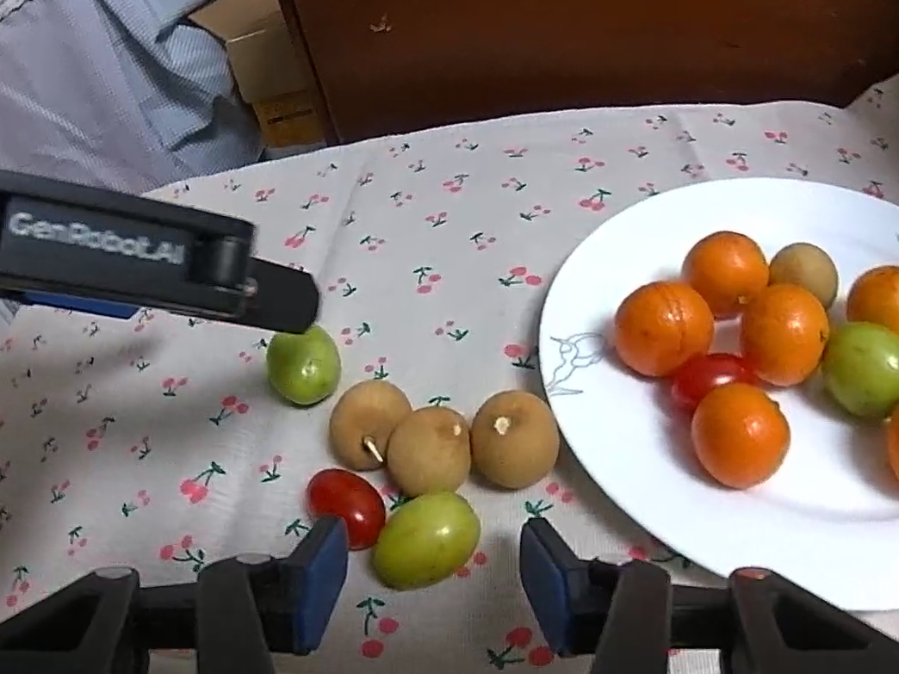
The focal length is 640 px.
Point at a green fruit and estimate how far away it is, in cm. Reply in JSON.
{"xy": [431, 533], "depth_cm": 16.9}
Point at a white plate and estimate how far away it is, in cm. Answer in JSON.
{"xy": [828, 522], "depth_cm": 15.4}
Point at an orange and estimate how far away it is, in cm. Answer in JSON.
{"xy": [738, 424], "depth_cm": 16.0}
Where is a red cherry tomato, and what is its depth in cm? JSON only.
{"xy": [341, 494], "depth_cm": 18.7}
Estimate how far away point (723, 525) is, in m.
0.16
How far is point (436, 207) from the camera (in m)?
0.32
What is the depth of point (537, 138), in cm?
34.9
